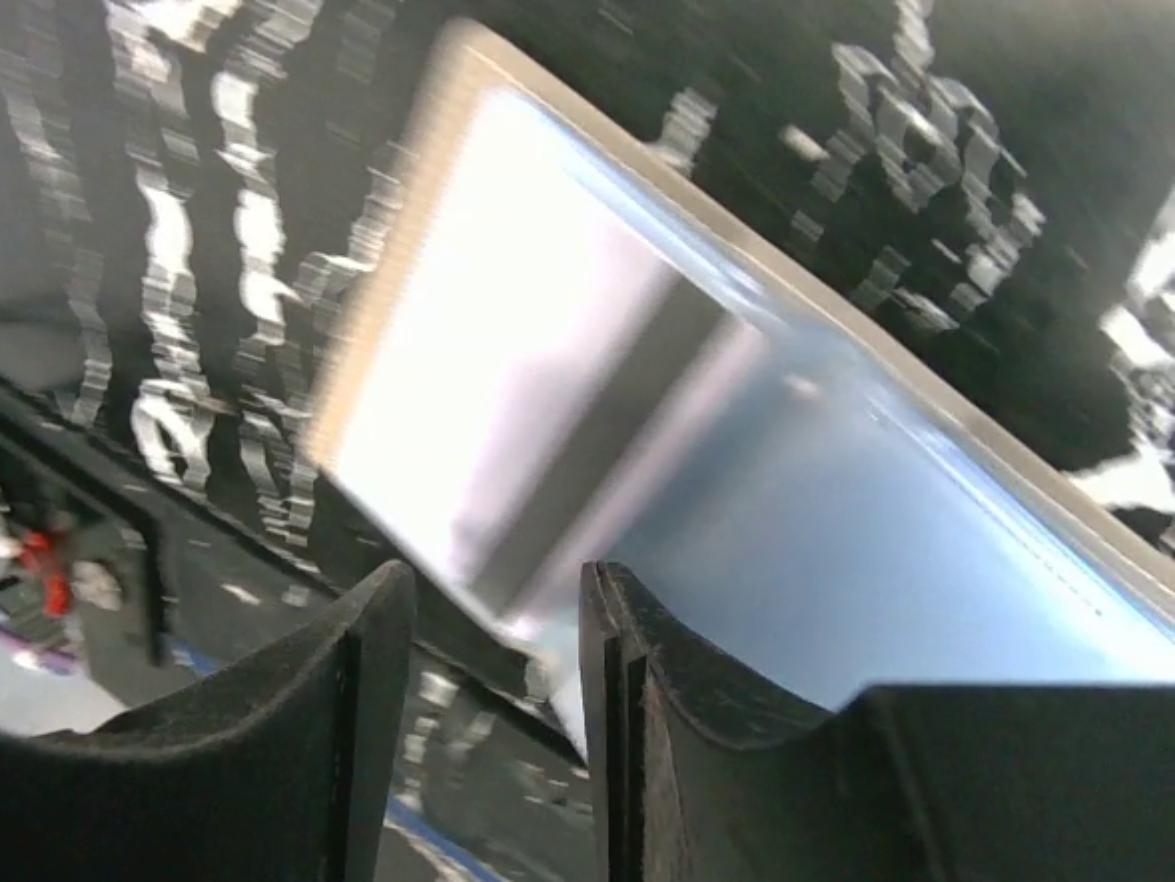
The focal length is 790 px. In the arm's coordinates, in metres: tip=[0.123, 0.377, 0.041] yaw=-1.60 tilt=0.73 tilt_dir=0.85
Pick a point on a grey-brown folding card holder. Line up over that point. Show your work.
Grey-brown folding card holder: at (796, 497)
Where the gripper would land: (533, 546)
Gap right in the image ≈ 0.048 m
Gap up in the image ≈ 0.021 m
Image right, in the arm's axes = (cos(yaw), sin(yaw)) = (cos(-1.60), sin(-1.60)) = (-0.029, -1.000)
Image up, in the arm's axes = (-sin(yaw), cos(yaw)) = (1.000, -0.029)
Move = gap right × image right + gap up × image up = 0.048 × (-0.029, -1.000) + 0.021 × (1.000, -0.029) = (0.020, -0.049) m
New position = tip + move = (0.123, 0.377) + (0.020, -0.049) = (0.143, 0.328) m
Distance to move = √(0.020² + (-0.049)²) = 0.053 m
Lined up already (within 0.02 m)? 0.053 ≥ 0.02, so no
